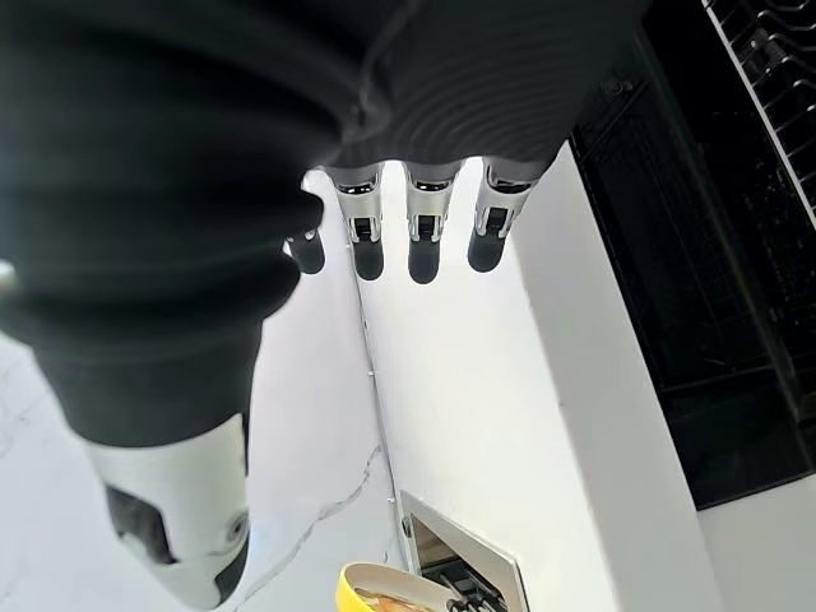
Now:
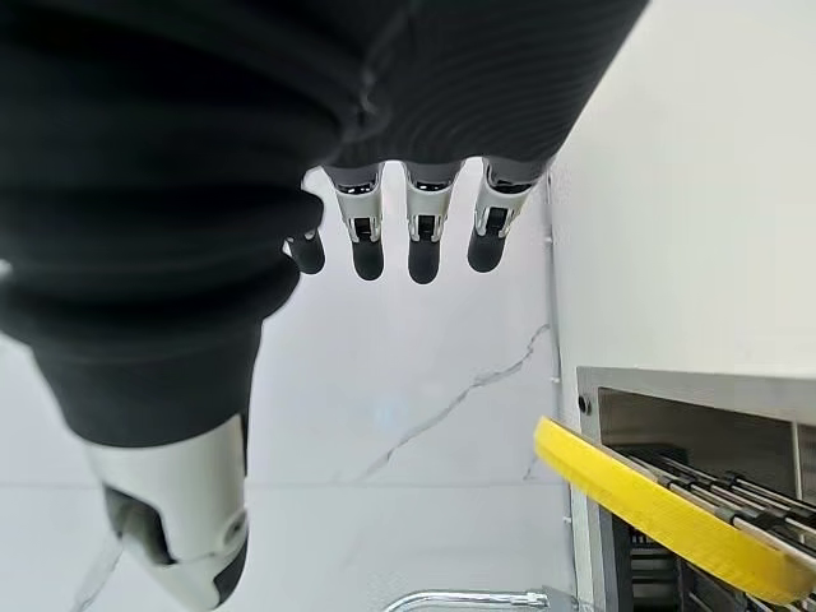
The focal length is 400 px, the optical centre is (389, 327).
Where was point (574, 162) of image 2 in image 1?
[375, 312]
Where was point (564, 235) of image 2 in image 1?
[380, 367]
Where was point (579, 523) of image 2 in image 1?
out of view
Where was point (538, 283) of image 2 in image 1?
[367, 409]
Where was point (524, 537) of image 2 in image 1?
out of view
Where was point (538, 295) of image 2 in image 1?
[368, 420]
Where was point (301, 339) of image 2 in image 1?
hidden
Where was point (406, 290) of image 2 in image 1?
hidden
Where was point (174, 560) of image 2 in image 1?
on the gripper
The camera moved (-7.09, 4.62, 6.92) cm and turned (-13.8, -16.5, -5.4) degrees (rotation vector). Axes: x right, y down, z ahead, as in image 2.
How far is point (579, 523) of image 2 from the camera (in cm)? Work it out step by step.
In image 1: out of view, so can't triangulate
Estimated depth ~ 56.0 cm
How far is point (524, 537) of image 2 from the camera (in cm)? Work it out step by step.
In image 1: out of view, so can't triangulate
Estimated depth ~ 60.3 cm
